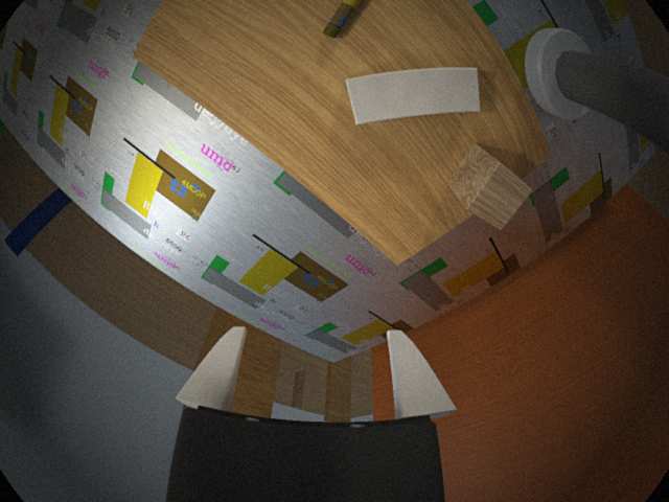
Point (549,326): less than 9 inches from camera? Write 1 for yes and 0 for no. 0
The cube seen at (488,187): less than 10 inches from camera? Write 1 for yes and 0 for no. 1
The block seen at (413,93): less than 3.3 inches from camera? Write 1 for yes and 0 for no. 0
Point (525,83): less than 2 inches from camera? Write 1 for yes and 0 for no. 0
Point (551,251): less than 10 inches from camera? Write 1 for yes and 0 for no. 0
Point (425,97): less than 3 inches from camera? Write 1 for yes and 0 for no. 0
